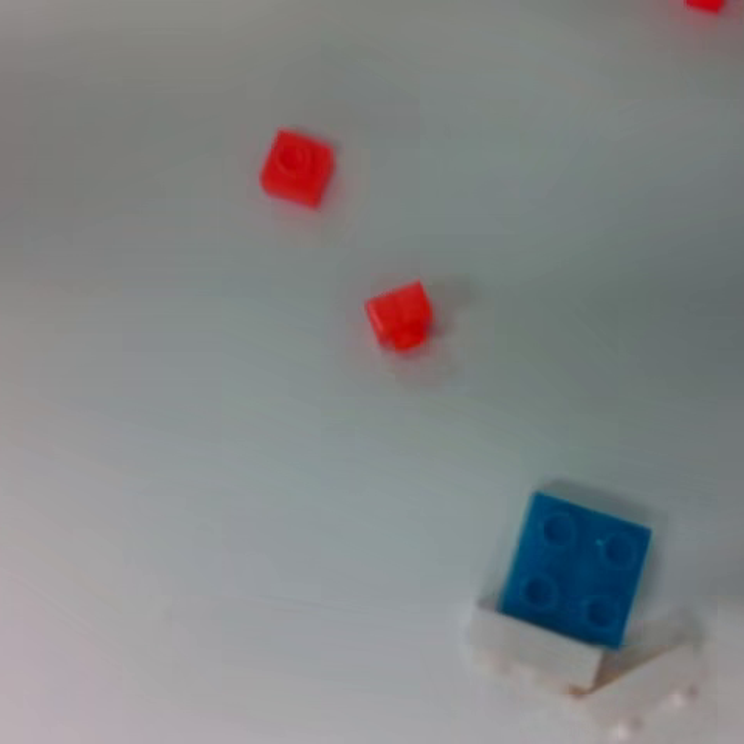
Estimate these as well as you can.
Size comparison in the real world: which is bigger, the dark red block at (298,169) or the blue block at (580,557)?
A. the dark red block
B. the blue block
B. the blue block

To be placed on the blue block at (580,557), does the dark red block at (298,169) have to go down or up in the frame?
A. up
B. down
B. down

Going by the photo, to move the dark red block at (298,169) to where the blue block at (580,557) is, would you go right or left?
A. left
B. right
B. right

